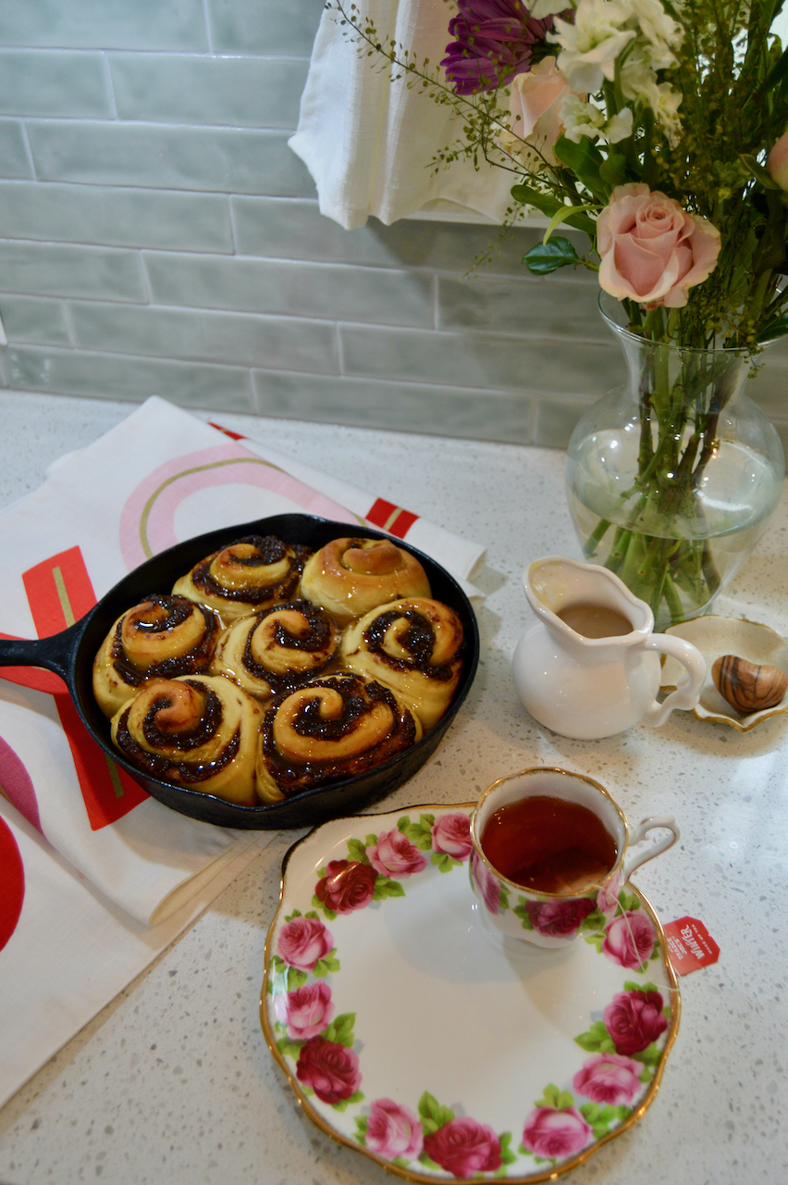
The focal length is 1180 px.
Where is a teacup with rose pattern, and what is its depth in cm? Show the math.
Location: (545, 904)
Edge pixels: (486, 916), (672, 817)
Span in pixels = sqrt((672 - 486)**2 + (916 - 817)**2) = 211 px
Real span ~ 10.1 cm
Distance = focal length * real span / span in pixels = 1180 * 10.1 / 211 = 56.5 cm
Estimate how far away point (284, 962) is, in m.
0.588
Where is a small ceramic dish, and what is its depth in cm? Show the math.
Location: (729, 643)
Edge pixels: (707, 617), (757, 723)
Span in pixels = sqrt((757 - 707)**2 + (723 - 617)**2) = 117 px
Real span ~ 7.3 cm
Distance = focal length * real span / span in pixels = 1180 * 7.3 / 117 = 73.6 cm
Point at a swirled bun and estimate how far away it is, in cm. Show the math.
Location: (329, 735)
Edge pixels: (257, 763), (402, 705)
Span in pixels = sqrt((402 - 257)**2 + (763 - 705)**2) = 156 px
Real span ~ 8.3 cm
Distance = focal length * real span / span in pixels = 1180 * 8.3 / 156 = 62.8 cm
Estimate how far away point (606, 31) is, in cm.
49.3
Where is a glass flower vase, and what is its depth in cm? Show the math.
Location: (673, 473)
Edge pixels: (673, 347), (673, 622)
Span in pixels = 622 - 347 = 275 px
Real span ~ 16.3 cm
Distance = focal length * real span / span in pixels = 1180 * 16.3 / 275 = 69.9 cm
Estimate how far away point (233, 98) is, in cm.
83.2
